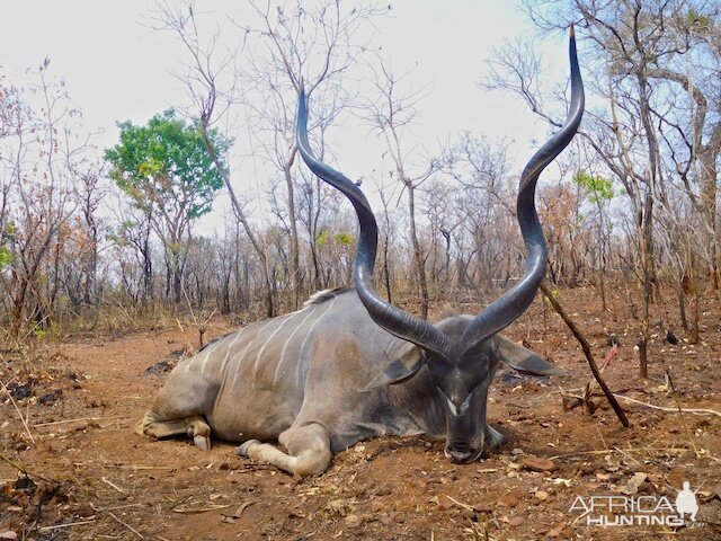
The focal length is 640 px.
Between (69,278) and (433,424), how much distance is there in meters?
14.2

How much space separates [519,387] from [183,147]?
17.7m

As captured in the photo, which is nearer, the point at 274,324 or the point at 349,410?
the point at 349,410

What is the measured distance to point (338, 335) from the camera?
4180 millimetres

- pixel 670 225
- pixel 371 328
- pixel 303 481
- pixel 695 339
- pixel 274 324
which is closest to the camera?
pixel 303 481

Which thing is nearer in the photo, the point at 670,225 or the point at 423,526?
the point at 423,526

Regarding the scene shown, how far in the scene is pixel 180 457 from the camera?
4055 mm

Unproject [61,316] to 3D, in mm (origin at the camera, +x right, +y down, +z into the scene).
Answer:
(-5728, 874, 12312)

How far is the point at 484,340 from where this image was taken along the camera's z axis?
131 inches

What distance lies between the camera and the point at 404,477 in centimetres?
307

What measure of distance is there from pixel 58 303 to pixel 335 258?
6.85 metres

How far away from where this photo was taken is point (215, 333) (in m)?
11.5

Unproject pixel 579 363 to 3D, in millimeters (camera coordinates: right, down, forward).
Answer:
(2010, 853, 5898)

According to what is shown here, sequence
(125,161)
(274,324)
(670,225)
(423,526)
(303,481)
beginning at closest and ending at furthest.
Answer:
(423,526)
(303,481)
(274,324)
(670,225)
(125,161)

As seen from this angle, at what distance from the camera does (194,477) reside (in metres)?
3.53

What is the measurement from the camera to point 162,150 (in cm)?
1986

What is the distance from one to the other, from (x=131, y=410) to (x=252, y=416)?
5.29ft

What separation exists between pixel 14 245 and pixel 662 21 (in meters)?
11.2

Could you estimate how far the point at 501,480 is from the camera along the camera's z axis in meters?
2.88

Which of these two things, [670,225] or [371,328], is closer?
[371,328]

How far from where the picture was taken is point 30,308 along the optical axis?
1101cm

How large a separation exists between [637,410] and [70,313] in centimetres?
1210

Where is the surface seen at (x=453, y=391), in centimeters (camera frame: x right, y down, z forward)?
(48, 62, 329)
